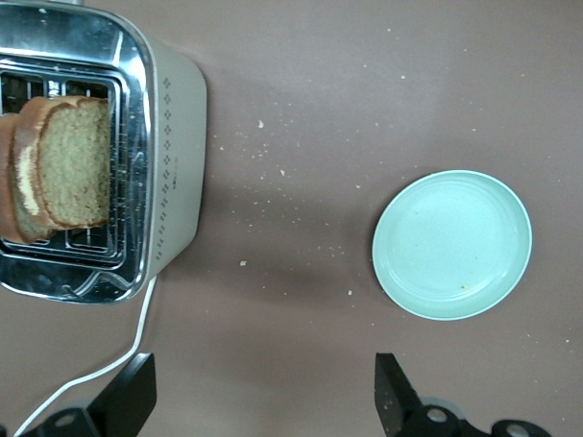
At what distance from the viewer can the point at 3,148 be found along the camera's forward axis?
0.850 ft

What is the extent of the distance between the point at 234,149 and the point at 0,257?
0.268 meters

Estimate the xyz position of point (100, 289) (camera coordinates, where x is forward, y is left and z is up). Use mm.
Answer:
(327, 170, -63)

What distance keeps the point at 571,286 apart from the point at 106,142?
59.1 cm

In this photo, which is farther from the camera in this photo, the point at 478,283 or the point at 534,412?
the point at 534,412

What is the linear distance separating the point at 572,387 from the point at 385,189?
0.405 metres

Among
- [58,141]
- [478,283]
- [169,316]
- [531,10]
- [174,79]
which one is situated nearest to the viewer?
[58,141]

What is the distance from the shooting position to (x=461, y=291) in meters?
0.503

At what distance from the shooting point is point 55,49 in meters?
0.281

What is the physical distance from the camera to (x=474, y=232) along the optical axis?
1.589 feet

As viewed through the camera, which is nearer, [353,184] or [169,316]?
[353,184]

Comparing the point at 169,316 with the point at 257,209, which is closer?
the point at 257,209

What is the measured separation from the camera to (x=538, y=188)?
1.549ft

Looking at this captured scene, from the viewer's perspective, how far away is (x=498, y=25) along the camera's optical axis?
16.97 inches

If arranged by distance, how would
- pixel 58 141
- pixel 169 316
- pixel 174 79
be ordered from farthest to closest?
pixel 169 316
pixel 174 79
pixel 58 141

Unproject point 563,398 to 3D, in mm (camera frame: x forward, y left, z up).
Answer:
(539, -396, -262)

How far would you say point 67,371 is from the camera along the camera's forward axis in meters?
0.560

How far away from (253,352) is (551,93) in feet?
1.693

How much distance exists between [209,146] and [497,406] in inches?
21.98

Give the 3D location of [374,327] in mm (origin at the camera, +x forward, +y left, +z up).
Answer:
(525, -117, -155)

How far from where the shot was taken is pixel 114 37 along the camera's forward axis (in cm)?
27.8

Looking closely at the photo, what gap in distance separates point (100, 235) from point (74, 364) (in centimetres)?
34.7

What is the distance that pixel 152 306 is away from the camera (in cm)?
53.1
